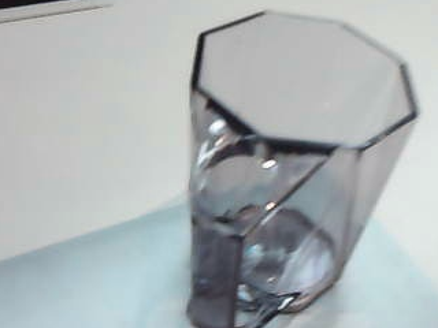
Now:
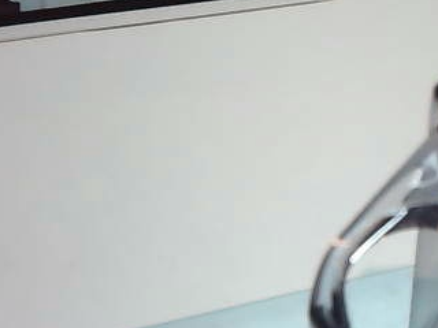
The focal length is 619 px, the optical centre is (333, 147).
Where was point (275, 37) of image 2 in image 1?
[62, 40]
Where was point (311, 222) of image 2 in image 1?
[110, 182]
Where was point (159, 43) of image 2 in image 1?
out of view
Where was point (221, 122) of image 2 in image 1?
[21, 113]
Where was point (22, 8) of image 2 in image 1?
out of view
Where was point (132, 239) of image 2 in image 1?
out of view
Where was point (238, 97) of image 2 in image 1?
[35, 92]
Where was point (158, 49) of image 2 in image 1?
out of view
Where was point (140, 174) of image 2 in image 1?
out of view
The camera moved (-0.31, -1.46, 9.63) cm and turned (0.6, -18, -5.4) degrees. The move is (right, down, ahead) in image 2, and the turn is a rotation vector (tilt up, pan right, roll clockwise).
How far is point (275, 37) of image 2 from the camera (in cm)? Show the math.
In image 1: (62, 40)
Lens distortion: small
With the camera's turn undone = (62, 40) rotated by (-0.6, 18, 5.4) degrees = (282, 40)
Disparity in x = 282 − 275 = 7 px, too small to triangulate
Estimated depth ≈ 35.2 cm
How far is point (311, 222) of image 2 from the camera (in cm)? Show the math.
In image 1: (110, 182)
Lens distortion: small
With the camera's turn undone = (110, 182) rotated by (-0.6, 18, 5.4) degrees = (311, 175)
Disparity in y = 175 − 222 = -47 px
Pixels from centre = 175 − 147 = 28 px
Depth = (focal length × move down − pixels from centre × move ahead) ÷ disparity = (619 × (-1.46) − 28 × 9.63) ÷ (-47) = (-903.74 − 269.64) ÷ (-47) = -1173.38 ÷ (-47) = 25.0 cm
